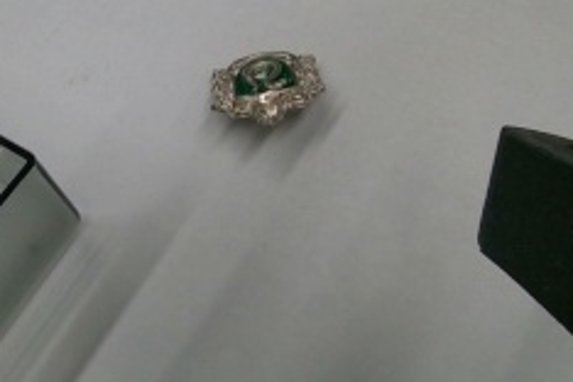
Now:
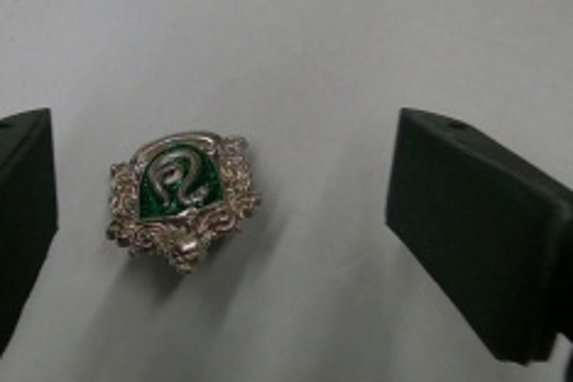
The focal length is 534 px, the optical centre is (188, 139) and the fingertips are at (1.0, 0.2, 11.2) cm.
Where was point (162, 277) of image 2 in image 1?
[249, 136]
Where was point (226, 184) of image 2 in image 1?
[299, 79]
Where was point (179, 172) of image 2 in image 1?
[264, 72]
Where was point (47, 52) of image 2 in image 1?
out of view
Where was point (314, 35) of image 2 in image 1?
out of view
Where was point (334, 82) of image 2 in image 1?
[384, 24]
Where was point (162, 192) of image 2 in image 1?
[252, 82]
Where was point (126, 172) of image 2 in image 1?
[225, 73]
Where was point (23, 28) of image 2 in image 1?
out of view
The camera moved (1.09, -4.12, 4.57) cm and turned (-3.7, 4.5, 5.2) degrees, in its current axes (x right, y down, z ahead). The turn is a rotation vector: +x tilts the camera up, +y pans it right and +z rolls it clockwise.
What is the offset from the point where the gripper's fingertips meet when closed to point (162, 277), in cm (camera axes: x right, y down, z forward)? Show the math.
Match in image 1: (249, 136)
Lens distortion: small
Without the rotation = (249, 136) rotated by (3.7, -4.5, -5.2) degrees = (205, 98)
Parallax in y = 98 - 277 = -179 px
Pixels from centre = 98 - 139 = -41 px
Depth = (focal length * move down - pixels from centre * move ahead) / parallax = (534 * (-4.12) - (-41) * 4.57) / (-179) = (-2200.08 - (-187.37)) / (-179) = -2012.71 / (-179) = 11.2 cm
Right of the camera = (x - centre x) * depth / focal length = (162 - 188) * 11.2 / 534 = -0.5 cm
Down from the camera = (y - centre y) * depth / focal length = (277 - 139) * 11.2 / 534 = 2.9 cm
From the fingertips = (right, down, depth) - fingertips = (-0.5, 2.9, 11.2) - (1.0, 0.2, 11.2) = (-1.5, 2.7, 0.0) cm
Would the fingertips close on that exact spot? no
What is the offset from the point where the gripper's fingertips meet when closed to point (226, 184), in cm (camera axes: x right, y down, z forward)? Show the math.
Match in image 1: (299, 79)
Lens distortion: small
Without the rotation = (299, 79) rotated by (3.7, -4.5, -5.2) degrees = (249, 37)
Parallax in y = 37 - 184 = -147 px
Pixels from centre = 37 - 139 = -102 px
Depth = (focal length * move down - pixels from centre * move ahead) / parallax = (534 * (-4.12) - (-102) * 4.57) / (-147) = (-2200.08 - (-466.14)) / (-147) = -1733.94 / (-147) = 11.8 cm
Right of the camera = (x - centre x) * depth / focal length = (226 - 188) * 11.8 / 534 = 0.8 cm
Down from the camera = (y - centre y) * depth / focal length = (184 - 139) * 11.8 / 534 = 1.0 cm
From the fingertips = (right, down, depth) - fingertips = (0.8, 1.0, 11.8) - (1.0, 0.2, 11.2) = (-0.2, 0.8, 0.6) cm
Would the fingertips close on that exact spot? yes
